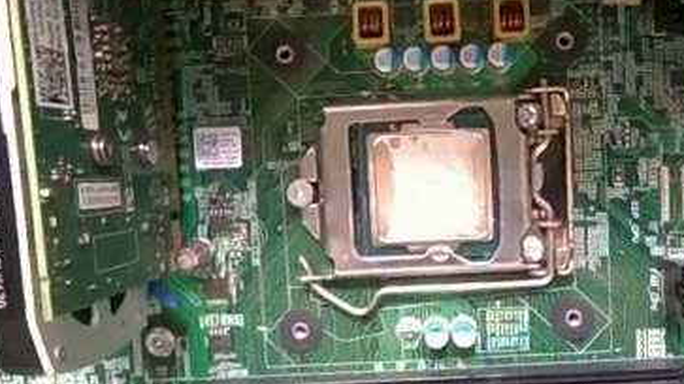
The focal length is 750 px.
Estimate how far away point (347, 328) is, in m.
0.20
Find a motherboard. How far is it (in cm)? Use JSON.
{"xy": [338, 76], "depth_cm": 20.0}
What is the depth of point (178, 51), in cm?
20.1
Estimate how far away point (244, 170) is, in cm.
20.3
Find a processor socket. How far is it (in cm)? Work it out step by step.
Location: (445, 191)
Endpoints: (300, 213), (572, 193)
Apparent size = √((572 − 300)² + (213 − 193)²) = 273 px
True size ≈ 7.3 cm
Depth = focal length × true size ÷ apparent size = 750 × 7.3 ÷ 273 = 20.1 cm
